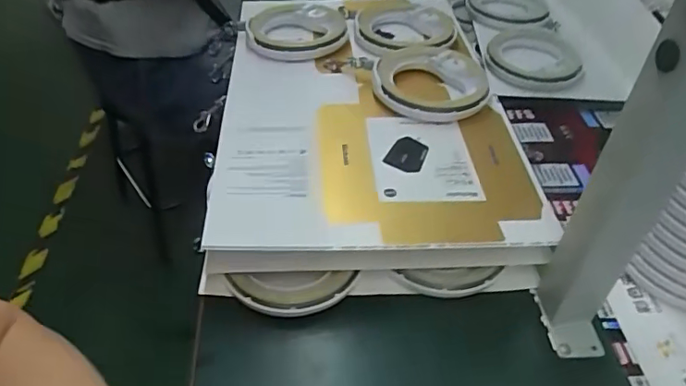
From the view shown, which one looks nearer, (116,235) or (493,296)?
(493,296)

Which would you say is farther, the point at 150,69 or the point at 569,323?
the point at 150,69

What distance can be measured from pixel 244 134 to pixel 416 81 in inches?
8.90

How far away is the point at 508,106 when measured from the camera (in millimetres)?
716

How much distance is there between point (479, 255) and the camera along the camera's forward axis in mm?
452

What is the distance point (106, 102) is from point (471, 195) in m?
0.982

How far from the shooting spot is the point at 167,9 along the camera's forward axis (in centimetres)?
100.0

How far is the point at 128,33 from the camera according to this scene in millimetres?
1012

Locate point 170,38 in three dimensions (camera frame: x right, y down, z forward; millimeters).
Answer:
(-332, -298, 1025)

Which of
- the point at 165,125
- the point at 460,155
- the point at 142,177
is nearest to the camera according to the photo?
the point at 460,155

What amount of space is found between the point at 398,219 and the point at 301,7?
0.372 m

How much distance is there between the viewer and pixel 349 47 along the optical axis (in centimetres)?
67.0

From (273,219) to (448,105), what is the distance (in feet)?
0.767

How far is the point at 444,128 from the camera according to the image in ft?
1.859

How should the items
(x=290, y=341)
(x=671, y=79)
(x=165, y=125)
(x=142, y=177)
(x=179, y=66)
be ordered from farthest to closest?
(x=142, y=177), (x=165, y=125), (x=179, y=66), (x=290, y=341), (x=671, y=79)

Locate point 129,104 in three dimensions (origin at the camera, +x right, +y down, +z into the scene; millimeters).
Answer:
(-459, -190, 1146)

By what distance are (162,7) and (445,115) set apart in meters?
0.678

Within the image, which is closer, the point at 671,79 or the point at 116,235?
the point at 671,79

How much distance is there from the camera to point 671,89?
0.295 m

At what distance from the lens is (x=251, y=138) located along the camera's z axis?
1.785ft

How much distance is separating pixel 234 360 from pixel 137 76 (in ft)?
2.624

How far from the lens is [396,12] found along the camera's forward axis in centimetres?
73.8

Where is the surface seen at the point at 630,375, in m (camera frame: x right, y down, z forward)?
(0.235, 0.150, 0.436)
